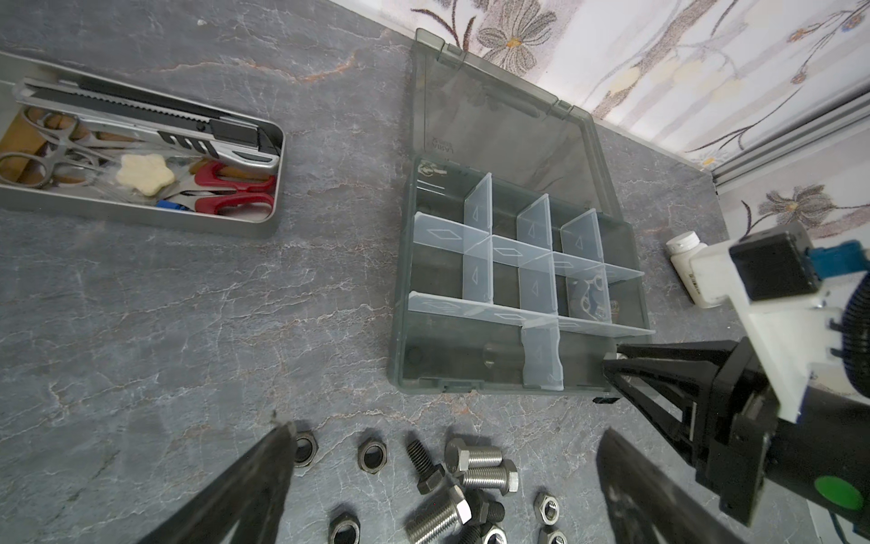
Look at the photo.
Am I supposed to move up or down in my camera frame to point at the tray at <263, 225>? Up
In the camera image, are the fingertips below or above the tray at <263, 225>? Below
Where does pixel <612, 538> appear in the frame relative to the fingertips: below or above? Below
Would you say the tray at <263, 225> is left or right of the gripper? Left
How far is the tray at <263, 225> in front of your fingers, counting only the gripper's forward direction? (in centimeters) Roughly 15.8 cm
